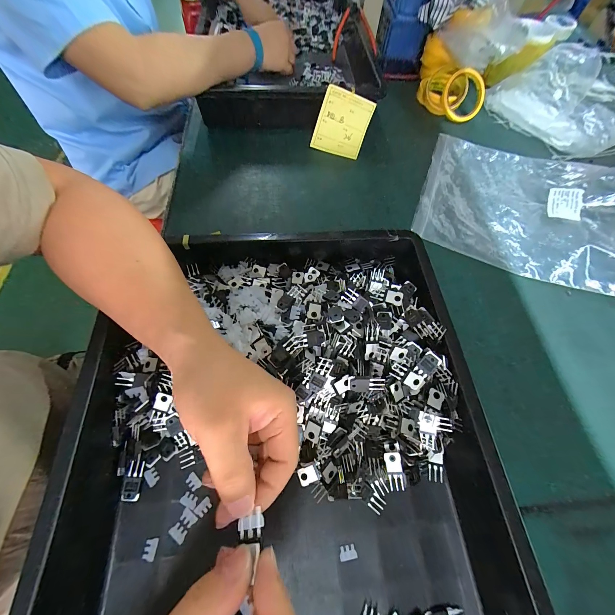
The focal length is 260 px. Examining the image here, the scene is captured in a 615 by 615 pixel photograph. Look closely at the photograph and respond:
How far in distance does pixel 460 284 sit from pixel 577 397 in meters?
0.195

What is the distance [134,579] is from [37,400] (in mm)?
189

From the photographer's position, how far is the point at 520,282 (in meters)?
0.400

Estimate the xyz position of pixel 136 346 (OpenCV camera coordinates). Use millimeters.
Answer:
(-185, 42, 280)

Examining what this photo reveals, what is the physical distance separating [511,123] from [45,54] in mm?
885

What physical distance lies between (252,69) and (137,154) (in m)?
0.319

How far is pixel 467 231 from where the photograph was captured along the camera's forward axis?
0.430 meters

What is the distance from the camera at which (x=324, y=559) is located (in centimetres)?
24.0

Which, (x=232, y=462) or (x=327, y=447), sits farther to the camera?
(x=327, y=447)

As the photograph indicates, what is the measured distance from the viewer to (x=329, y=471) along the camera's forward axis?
244mm

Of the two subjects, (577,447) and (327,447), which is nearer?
(327,447)

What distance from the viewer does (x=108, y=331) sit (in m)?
0.269

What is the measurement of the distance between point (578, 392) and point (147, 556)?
516 millimetres

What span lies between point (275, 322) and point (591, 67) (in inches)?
36.68

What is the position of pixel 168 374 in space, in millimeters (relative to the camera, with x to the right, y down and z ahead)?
(-145, 70, 269)

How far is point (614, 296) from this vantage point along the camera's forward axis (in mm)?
380

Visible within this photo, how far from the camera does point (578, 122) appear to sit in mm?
578

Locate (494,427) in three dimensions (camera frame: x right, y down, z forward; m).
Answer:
(0.224, 0.143, 0.308)

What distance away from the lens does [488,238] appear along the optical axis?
1.415ft

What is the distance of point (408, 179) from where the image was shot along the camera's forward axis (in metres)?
0.491

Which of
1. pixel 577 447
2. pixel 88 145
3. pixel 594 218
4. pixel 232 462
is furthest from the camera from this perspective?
pixel 88 145

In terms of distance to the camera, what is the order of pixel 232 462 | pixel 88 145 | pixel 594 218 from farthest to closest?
pixel 88 145
pixel 594 218
pixel 232 462

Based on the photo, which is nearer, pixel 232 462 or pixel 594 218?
pixel 232 462
